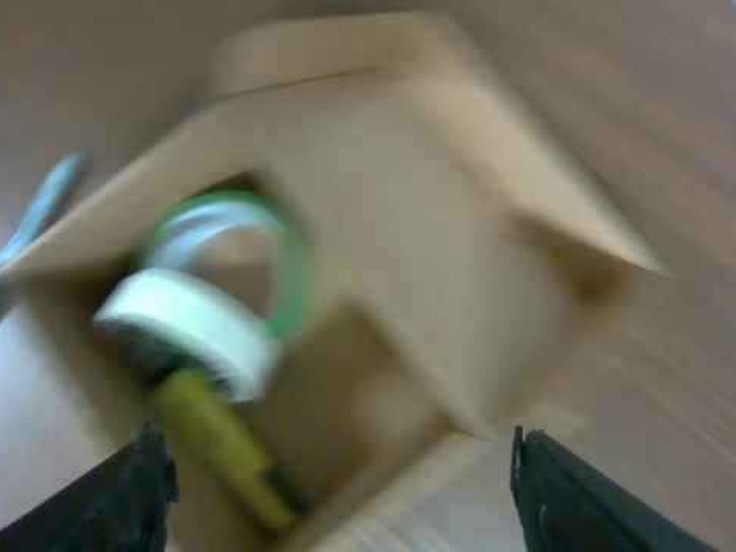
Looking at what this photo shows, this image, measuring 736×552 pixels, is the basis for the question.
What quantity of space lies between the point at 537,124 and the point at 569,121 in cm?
2.0

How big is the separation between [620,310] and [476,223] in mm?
101

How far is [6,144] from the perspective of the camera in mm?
342

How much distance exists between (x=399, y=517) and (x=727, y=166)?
295mm

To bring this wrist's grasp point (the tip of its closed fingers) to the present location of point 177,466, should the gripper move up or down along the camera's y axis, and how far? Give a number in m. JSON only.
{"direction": "down", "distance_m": 0.068}

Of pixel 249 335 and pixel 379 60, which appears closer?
pixel 249 335

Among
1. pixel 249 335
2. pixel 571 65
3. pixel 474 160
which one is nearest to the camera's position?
pixel 249 335

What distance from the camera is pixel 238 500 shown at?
28.6cm

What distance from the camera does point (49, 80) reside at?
1.138 feet

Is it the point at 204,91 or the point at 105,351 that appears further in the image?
the point at 204,91

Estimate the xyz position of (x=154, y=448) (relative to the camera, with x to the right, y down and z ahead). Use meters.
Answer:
(-0.037, 0.030, 0.085)

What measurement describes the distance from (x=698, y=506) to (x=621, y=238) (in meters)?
0.162

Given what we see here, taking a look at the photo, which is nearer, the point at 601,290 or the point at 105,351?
the point at 105,351

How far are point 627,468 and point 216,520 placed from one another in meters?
0.235

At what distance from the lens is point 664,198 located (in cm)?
31.5

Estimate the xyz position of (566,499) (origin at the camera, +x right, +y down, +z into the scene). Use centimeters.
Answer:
(3.0, 3.3, 7.5)

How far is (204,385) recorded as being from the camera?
0.284 meters

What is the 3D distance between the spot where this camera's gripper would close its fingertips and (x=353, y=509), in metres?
0.230

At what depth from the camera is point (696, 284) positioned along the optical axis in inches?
12.08

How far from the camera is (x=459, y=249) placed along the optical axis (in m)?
0.315

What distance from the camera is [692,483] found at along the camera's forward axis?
11.48 inches

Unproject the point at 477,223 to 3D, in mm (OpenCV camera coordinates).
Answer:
(68, -33, 316)

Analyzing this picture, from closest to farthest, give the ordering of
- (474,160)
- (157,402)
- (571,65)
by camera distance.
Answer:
(157,402) < (474,160) < (571,65)

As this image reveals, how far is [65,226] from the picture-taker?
0.746 feet

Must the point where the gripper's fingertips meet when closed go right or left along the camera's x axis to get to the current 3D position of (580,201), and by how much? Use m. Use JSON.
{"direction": "right", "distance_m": 0.120}

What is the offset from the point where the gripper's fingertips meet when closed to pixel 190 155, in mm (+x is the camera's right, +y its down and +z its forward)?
(-88, -97, 161)

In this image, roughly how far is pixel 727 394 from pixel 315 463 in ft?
0.808
